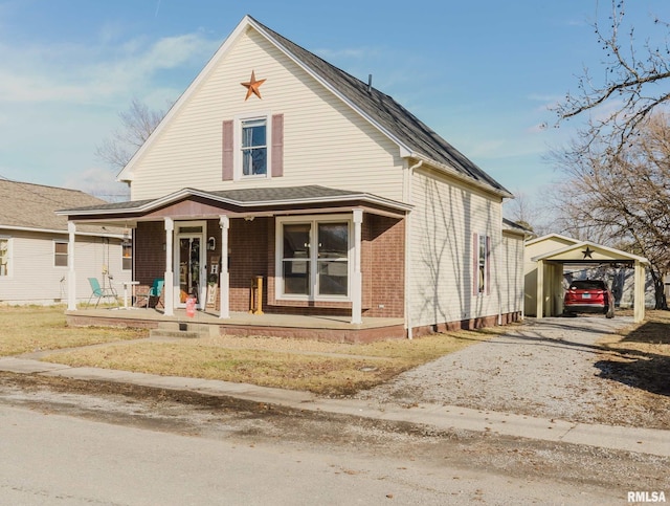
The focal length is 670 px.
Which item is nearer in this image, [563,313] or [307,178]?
[307,178]

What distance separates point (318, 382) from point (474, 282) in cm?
1159

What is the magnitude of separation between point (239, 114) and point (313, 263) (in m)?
5.14

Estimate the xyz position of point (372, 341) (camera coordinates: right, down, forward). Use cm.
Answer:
(86, 204, 1542)

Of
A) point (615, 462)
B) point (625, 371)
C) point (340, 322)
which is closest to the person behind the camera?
point (615, 462)

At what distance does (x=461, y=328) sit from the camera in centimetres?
2028

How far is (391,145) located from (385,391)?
8.50 m

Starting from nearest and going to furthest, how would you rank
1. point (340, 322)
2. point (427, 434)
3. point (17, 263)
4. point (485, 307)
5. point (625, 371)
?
point (427, 434)
point (625, 371)
point (340, 322)
point (485, 307)
point (17, 263)

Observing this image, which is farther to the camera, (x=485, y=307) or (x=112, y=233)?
(x=112, y=233)

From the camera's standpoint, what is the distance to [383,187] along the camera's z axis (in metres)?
17.1

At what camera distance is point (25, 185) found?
110ft

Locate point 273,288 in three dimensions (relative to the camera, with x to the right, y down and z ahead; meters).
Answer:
(-1.64, 0.96, 17.86)

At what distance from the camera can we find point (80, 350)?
13.8 m

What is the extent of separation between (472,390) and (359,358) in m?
3.15

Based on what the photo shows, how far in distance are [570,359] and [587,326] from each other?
9397 mm

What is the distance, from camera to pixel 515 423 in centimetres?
810

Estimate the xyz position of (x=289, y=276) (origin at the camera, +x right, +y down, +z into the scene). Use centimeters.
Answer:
(-122, 62, 1777)

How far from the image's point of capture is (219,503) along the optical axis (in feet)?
16.5

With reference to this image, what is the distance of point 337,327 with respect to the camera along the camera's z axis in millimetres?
15125

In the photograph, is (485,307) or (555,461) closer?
(555,461)

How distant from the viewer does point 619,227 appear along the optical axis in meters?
33.2

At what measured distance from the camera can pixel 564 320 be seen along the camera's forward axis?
83.5 ft

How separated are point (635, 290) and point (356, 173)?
13.9 metres
